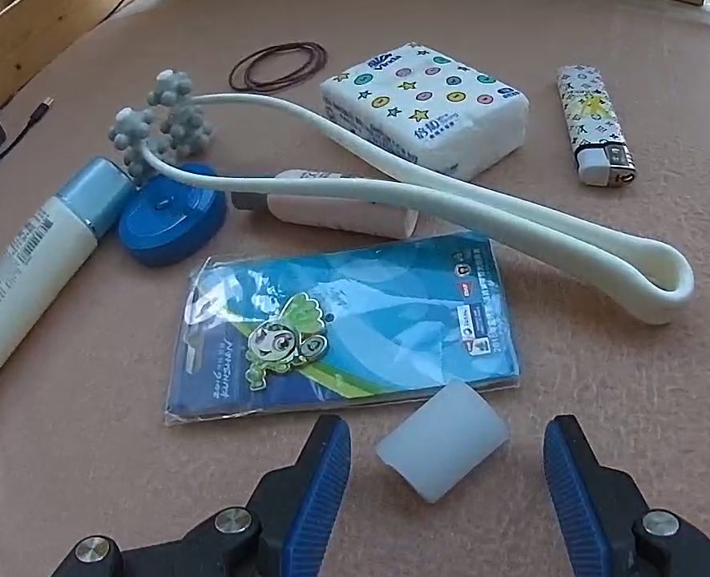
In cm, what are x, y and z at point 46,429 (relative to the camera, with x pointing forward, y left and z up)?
(16.0, 12.3, -5.2)

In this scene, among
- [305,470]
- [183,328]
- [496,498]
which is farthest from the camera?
[183,328]

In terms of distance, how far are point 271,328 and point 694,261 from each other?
14.6 centimetres

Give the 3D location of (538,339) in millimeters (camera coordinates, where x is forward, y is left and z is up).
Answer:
(141, -55, -15)

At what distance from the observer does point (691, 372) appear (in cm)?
12.2

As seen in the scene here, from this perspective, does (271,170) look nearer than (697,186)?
No

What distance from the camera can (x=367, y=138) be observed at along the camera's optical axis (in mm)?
192

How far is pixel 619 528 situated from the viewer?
6.8 cm

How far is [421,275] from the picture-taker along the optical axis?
0.157m

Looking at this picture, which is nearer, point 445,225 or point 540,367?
point 540,367

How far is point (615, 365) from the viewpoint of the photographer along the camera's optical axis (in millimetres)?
130

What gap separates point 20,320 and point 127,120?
3.78 inches

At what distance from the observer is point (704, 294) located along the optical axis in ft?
0.443

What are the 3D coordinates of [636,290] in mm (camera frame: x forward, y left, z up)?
(126, -81, 0)

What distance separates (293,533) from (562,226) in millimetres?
114

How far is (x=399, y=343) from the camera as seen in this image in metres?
0.144

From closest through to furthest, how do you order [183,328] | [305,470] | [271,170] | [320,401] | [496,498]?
[305,470] → [496,498] → [320,401] → [183,328] → [271,170]

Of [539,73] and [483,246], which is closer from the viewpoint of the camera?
[483,246]

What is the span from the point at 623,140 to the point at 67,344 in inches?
9.58

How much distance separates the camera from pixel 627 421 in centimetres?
11.9

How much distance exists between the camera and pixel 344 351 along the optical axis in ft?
0.480

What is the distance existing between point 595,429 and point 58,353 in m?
0.201

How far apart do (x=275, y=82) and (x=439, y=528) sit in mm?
242
